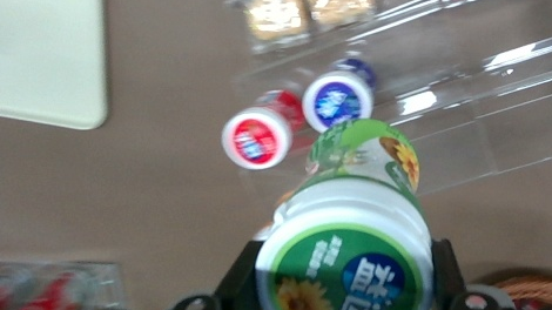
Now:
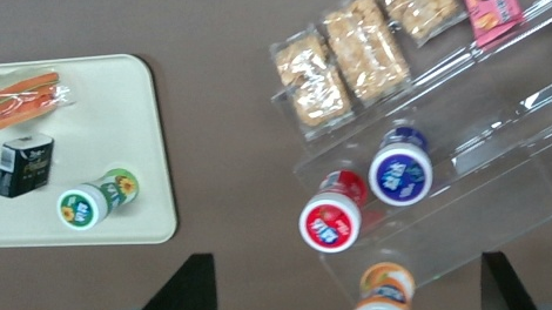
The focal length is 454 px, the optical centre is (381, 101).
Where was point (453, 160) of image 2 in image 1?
[398, 102]
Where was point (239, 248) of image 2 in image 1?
[166, 150]
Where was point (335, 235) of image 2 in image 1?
[260, 152]
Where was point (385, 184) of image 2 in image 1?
[320, 110]
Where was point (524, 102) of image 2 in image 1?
[482, 61]
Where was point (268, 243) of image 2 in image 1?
[197, 151]
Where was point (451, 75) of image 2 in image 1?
[414, 16]
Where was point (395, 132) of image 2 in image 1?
[344, 61]
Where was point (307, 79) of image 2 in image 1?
out of view
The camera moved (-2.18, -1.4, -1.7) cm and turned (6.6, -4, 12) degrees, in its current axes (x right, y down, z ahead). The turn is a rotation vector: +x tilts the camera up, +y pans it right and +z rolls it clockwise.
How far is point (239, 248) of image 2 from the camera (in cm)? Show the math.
Match in image 1: (166, 150)
Lens distortion: small
Corrected for the turn = (166, 150) rotated by (-6.6, 4, -12) degrees = (219, 242)
Disparity in x = 219 − 239 = -20 px
Pixels from centre = 219 − 381 = -162 px
Depth = (focal length × move right − pixels from centre × move ahead) ÷ disparity = (454 × (-2.18) − (-162) × (-1.7)) ÷ (-20) = (-989.72 − 275.4) ÷ (-20) = -1265.12 ÷ (-20) = 63.3 cm
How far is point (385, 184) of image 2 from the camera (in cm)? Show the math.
Match in image 1: (320, 110)
Lens distortion: small
Corrected for the turn = (320, 110) rotated by (-6.6, 4, -12) degrees = (360, 171)
Disparity in x = 360 − 385 = -25 px
Pixels from centre = 360 − 381 = -21 px
Depth = (focal length × move right − pixels from centre × move ahead) ÷ disparity = (454 × (-2.18) − (-21) × (-1.7)) ÷ (-25) = (-989.72 − 35.7) ÷ (-25) = -1025.42 ÷ (-25) = 41.0 cm
